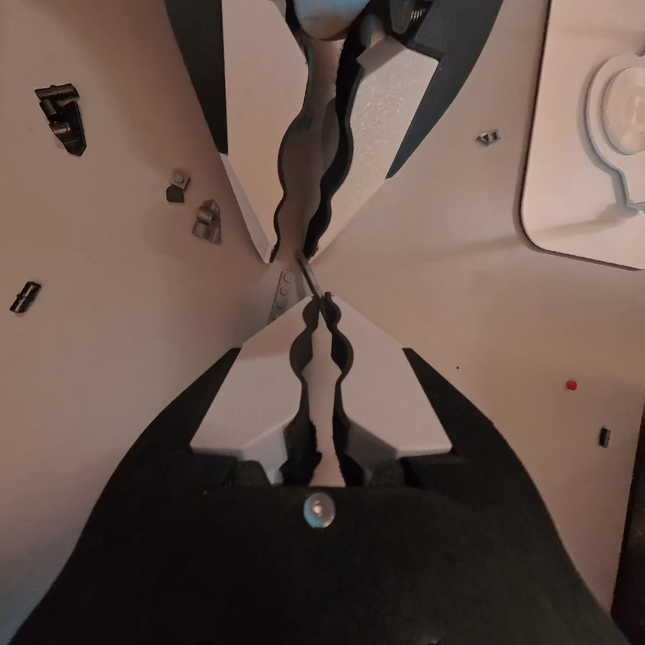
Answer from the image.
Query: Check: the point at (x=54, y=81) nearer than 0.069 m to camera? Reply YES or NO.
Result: NO
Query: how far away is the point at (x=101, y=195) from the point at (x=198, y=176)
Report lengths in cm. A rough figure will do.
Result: Approximately 5 cm.
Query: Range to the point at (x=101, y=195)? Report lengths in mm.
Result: I'd estimate 141 mm.
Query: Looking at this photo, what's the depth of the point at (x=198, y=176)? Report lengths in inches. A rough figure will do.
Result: 6 in.
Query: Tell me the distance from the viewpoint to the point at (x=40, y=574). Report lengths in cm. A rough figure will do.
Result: Depth: 15 cm.
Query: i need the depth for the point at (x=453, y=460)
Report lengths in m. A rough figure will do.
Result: I'd say 0.06 m.
